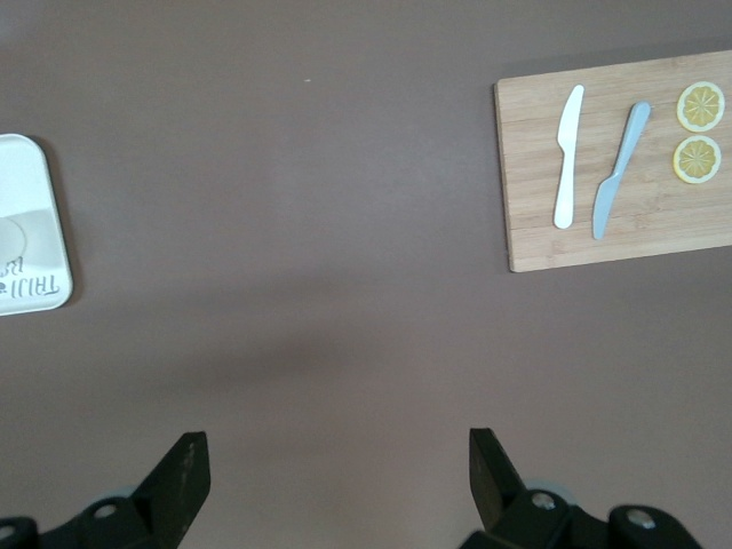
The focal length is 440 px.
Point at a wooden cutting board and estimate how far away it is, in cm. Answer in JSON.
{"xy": [661, 214], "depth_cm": 55.5}
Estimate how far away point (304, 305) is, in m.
0.575
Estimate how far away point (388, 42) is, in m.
0.535
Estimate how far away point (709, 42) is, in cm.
54.0
